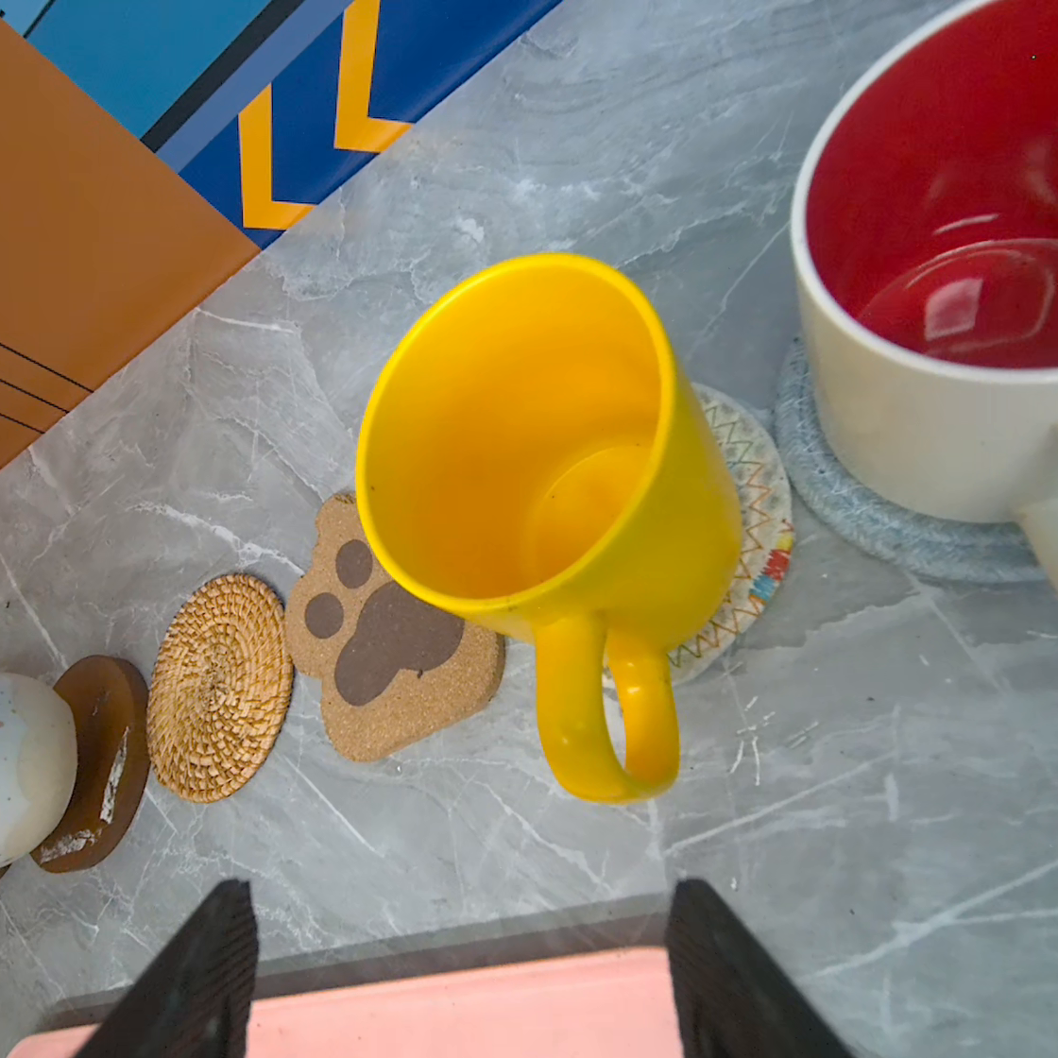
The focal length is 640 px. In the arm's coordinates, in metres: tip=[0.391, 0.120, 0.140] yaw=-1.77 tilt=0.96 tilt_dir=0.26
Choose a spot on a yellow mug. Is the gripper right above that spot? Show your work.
Yellow mug: pixel (528, 463)
Spot straight below the gripper: (685, 852)
Error right in the picture: about -0.026 m
Error up in the picture: about 0.113 m
Picture right, in the arm's axes = (cos(yaw), sin(yaw)) = (cos(-1.77), sin(-1.77)) = (-0.198, -0.980)
Picture up, in the arm's axes = (-sin(yaw), cos(yaw)) = (0.980, -0.198)
Move = error right * picture right + error up * picture up = -0.026 * (-0.198, -0.980) + 0.113 * (0.980, -0.198) = (0.116, 0.003) m
Goal = tip + move = (0.391, 0.120) + (0.116, 0.003) = (0.507, 0.123) m
Distance to move = sqrt(0.116^2 + 0.003^2) = 0.116 m
Lined up (within 0.02 m)? 0.116 >= 0.02, so no
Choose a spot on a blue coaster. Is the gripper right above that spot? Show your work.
Blue coaster: pixel (909, 543)
Spot straight below the gripper: (685, 852)
Error right in the picture: about 0.074 m
Error up in the picture: about 0.077 m
Picture right, in the arm's axes = (cos(yaw), sin(yaw)) = (cos(-1.77), sin(-1.77)) = (-0.198, -0.980)
Picture up, in the arm's axes = (-sin(yaw), cos(yaw)) = (0.980, -0.198)
Move = error right * picture right + error up * picture up = 0.074 * (-0.198, -0.980) + 0.077 * (0.980, -0.198) = (0.061, -0.088) m
Goal = tip + move = (0.391, 0.120) + (0.061, -0.088) = (0.452, 0.032) m
Distance to move = sqrt(0.061^2 + (-0.088)^2) = 0.107 m
Lined up (within 0.02 m)? 0.107 >= 0.02, so no
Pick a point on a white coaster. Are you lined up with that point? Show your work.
White coaster: pixel (755, 489)
Spot straight below the gripper: (685, 852)
Error right in the picture: about 0.037 m
Error up in the picture: about 0.102 m
Picture right, in the arm's axes = (cos(yaw), sin(yaw)) = (cos(-1.77), sin(-1.77)) = (-0.198, -0.980)
Picture up, in the arm's axes = (-sin(yaw), cos(yaw)) = (0.980, -0.198)
Move = error right * picture right + error up * picture up = 0.037 * (-0.198, -0.980) + 0.102 * (0.980, -0.198) = (0.093, -0.056) m
Goal = tip + move = (0.391, 0.120) + (0.093, -0.056) = (0.484, 0.064) m
Distance to move = sqrt(0.093^2 + (-0.056)^2) = 0.109 m
Lined up (within 0.02 m)? 0.109 >= 0.02, so no
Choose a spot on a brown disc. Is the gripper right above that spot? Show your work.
Brown disc: pixel (102, 755)
Spot straight below the gripper: (685, 852)
Error right in the picture: about -0.301 m
Error up in the picture: about 0.038 m
Picture right, in the arm's axes = (cos(yaw), sin(yaw)) = (cos(-1.77), sin(-1.77)) = (-0.198, -0.980)
Picture up, in the arm's axes = (-sin(yaw), cos(yaw)) = (0.980, -0.198)
Move = error right * picture right + error up * picture up = -0.301 * (-0.198, -0.980) + 0.038 * (0.980, -0.198) = (0.097, 0.287) m
Goal = tip + move = (0.391, 0.120) + (0.097, 0.287) = (0.488, 0.407) m
Distance to move = sqrt(0.097^2 + 0.287^2) = 0.303 m
Lined up (within 0.02 m)? 0.303 >= 0.02, so no
